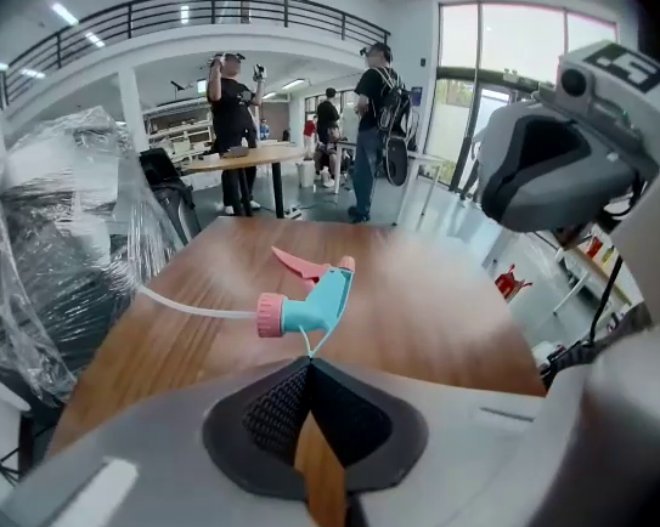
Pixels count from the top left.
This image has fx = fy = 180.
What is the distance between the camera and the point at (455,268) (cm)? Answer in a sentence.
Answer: The camera sees the point at (455,268) at a depth of 31.3 cm.
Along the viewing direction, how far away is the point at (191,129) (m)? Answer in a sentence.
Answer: In this image, the depth of the point at (191,129) is roughly 2.365 m.
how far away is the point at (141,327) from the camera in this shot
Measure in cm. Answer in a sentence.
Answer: Along the camera's viewing axis, the point at (141,327) is 15.8 cm out.
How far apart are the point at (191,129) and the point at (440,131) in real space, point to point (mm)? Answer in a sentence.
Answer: The Euclidean distance from the point at (191,129) to the point at (440,131) measures 5094 mm.
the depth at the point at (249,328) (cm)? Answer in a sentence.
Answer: From the lens, the point at (249,328) is about 19.0 cm away.
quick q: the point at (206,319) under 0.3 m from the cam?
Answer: Yes
